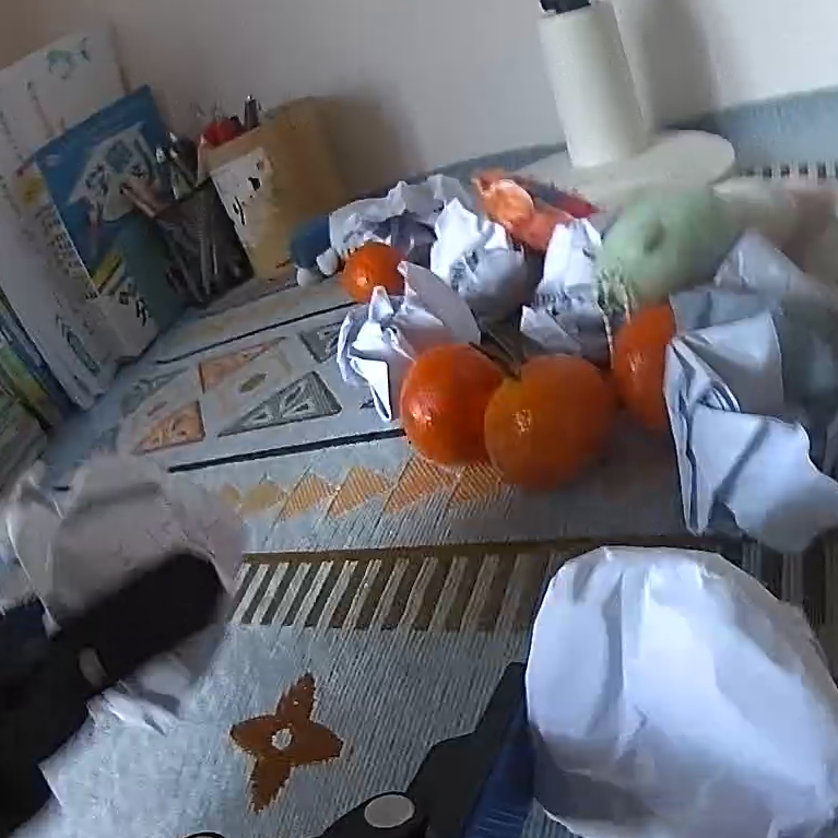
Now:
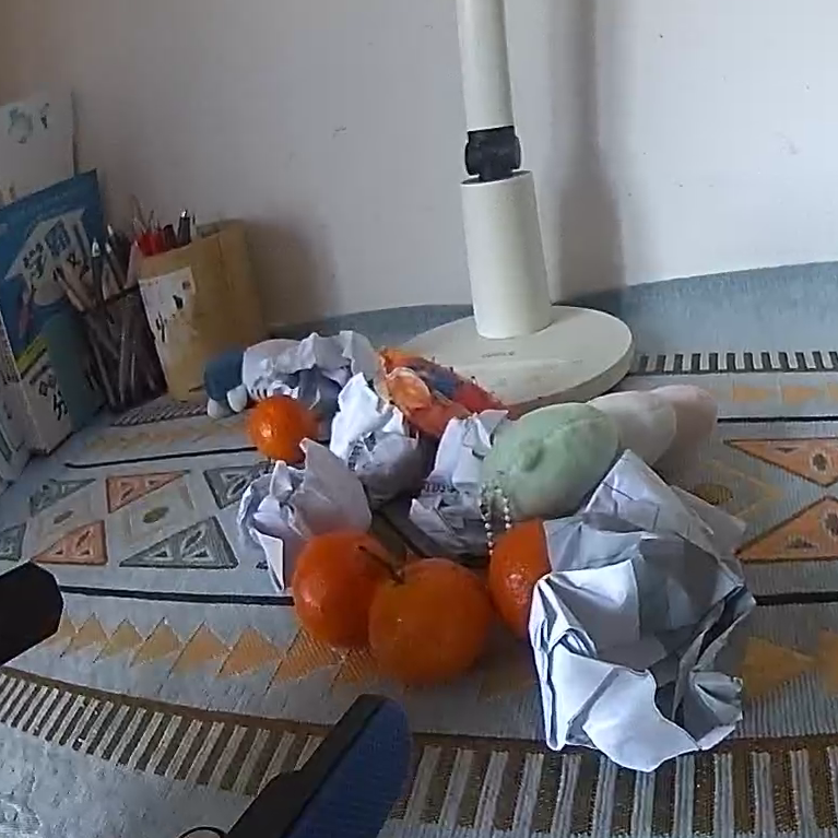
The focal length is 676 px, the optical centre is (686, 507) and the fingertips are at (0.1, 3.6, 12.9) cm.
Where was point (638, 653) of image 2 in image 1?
[786, 413]
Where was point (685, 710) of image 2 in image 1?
out of view
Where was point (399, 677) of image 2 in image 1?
[519, 486]
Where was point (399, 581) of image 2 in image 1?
[516, 379]
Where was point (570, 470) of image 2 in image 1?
[692, 249]
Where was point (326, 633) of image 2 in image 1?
[439, 449]
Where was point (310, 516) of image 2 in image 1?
[415, 335]
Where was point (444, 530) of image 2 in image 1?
[559, 334]
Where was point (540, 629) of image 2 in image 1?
[677, 391]
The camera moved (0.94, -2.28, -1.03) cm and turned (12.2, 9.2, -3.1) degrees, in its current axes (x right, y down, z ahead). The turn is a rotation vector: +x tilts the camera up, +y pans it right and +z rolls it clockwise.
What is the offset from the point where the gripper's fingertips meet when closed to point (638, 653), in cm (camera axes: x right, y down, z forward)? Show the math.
In image 1: (786, 413)
Lens distortion: small
With the camera's turn undone = (786, 413) rotated by (-12.2, -9.2, 3.1) degrees = (677, 561)
Parallax in y = 561 - 653 = -92 px
Pixels from centre = 561 - 507 = 54 px
Depth = (focal length * move down - pixels from centre * move ahead) / parallax = (676 * (-2.28) - 54 * (-1.03)) / (-92) = (-1541.28 - (-55.62)) / (-92) = -1485.66 / (-92) = 16.1 cm
Right of the camera = (x - centre x) * depth / focal length = (638 - 686) * 16.1 / 676 = -1.1 cm
Down from the camera = (y - centre y) * depth / focal length = (653 - 507) * 16.1 / 676 = 3.5 cm
From the fingertips = (right, down, depth) - fingertips = (-1.1, 3.5, 16.1) - (0.1, 3.6, 12.9) = (-1.2, -0.1, 3.2) cm
Between the fingers? no
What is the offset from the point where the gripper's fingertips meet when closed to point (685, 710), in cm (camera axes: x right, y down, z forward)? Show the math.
In image 1: out of view, so can't triangulate
Depth by eye: about 14.6 cm
Right of the camera = (x - centre x) * depth / focal length = (685 - 686) * 14.6 / 676 = 0.0 cm
Down from the camera = (y - centre y) * depth / focal length = (710 - 507) * 14.6 / 676 = 4.4 cm
From the fingertips = (right, down, depth) - fingertips = (0.0, 4.4, 14.6) - (0.1, 3.6, 12.9) = (-0.1, 0.8, 1.7) cm
Between the fingers? maybe
